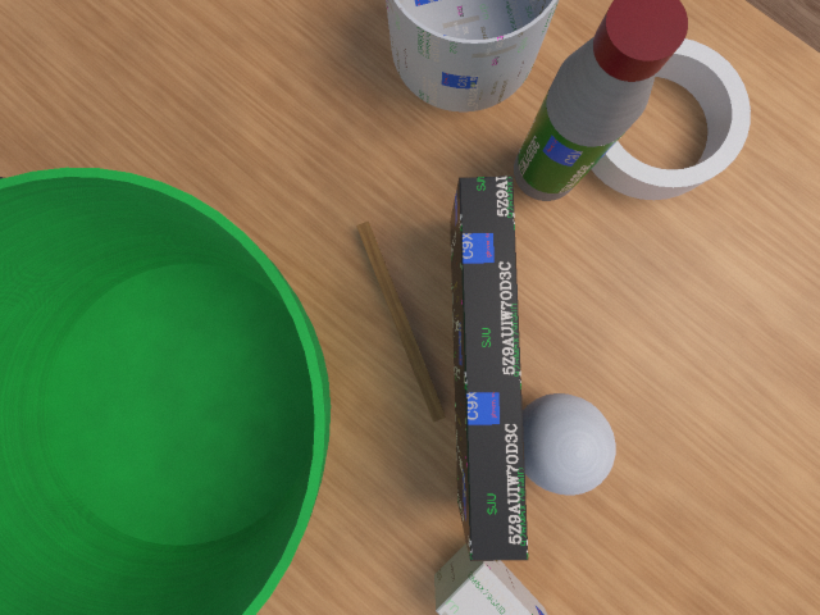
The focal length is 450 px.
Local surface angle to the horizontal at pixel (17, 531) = 77°
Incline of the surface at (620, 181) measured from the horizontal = 90°
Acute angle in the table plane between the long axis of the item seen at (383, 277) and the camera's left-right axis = 68°
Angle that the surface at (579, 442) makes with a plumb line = 79°
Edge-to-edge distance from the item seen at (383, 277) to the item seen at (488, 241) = 0.6 cm
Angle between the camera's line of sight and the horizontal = 85°
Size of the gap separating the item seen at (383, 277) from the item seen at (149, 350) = 4.9 cm
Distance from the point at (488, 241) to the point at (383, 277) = 9.1 cm
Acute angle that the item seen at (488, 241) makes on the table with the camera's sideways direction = 89°
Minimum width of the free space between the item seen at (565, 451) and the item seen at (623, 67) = 12.5 cm
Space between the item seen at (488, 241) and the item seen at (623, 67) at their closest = 3.0 cm
